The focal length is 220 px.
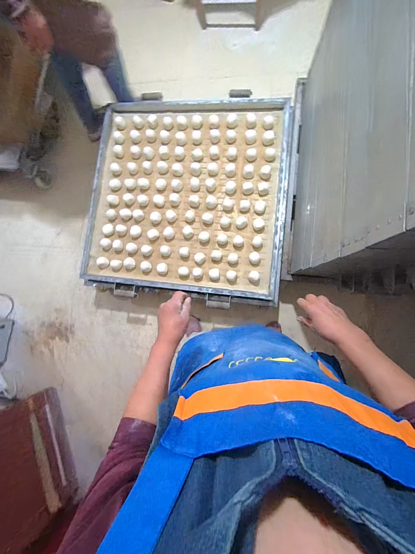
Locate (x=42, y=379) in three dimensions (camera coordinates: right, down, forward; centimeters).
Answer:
(-88.1, 54.4, 115.9)

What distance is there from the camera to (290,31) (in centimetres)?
109.8

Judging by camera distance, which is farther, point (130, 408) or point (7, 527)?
point (7, 527)

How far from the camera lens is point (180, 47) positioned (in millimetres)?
1288

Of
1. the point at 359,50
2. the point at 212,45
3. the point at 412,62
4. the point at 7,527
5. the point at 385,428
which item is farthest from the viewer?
the point at 212,45

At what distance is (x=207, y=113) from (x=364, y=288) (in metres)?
0.99

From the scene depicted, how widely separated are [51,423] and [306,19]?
2.32 m

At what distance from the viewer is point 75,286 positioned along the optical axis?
1236 millimetres

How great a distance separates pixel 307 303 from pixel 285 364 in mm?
226

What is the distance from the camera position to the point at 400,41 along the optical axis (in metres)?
0.37

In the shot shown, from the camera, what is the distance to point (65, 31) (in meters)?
0.94

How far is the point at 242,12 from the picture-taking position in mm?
1156

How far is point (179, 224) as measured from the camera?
101.2cm

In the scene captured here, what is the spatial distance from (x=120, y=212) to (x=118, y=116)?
18.40 inches

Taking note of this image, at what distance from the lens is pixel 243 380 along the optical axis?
257 millimetres

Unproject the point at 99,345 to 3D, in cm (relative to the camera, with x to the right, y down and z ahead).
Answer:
(-57.2, 36.5, 115.2)

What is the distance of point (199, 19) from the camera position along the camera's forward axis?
1233 mm

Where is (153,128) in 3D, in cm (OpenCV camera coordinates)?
(-26.3, -72.3, 105.8)

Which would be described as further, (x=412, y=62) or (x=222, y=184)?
(x=222, y=184)

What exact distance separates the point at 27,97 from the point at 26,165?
13.78 inches

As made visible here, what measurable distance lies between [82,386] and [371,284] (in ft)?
4.50

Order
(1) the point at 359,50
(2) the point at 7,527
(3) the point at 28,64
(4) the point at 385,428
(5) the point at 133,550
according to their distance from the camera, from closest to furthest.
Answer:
(5) the point at 133,550
(4) the point at 385,428
(1) the point at 359,50
(2) the point at 7,527
(3) the point at 28,64

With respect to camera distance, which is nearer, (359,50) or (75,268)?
(359,50)
